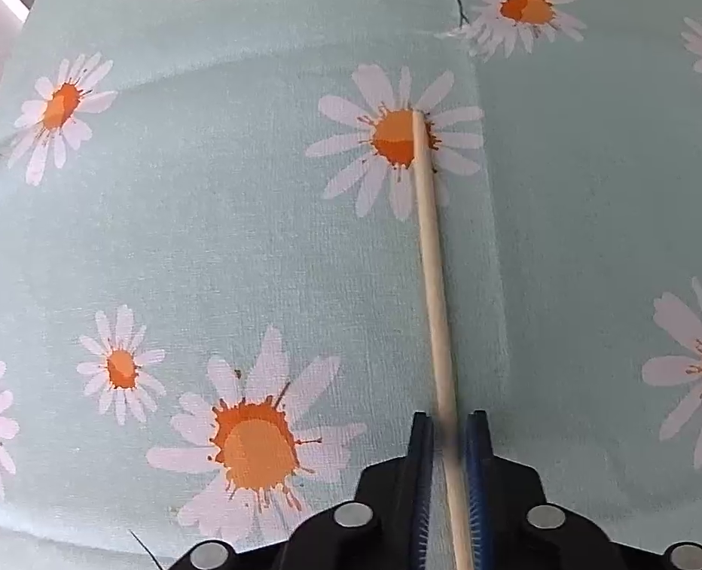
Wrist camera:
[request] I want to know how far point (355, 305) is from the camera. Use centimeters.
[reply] 13.3 centimeters
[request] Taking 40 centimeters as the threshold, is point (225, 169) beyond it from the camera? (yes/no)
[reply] no
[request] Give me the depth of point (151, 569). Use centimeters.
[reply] 12.8 centimeters
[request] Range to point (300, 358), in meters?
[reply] 0.133 meters
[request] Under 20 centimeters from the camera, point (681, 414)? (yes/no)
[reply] yes
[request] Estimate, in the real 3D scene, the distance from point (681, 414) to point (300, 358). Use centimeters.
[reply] 12.0 centimeters
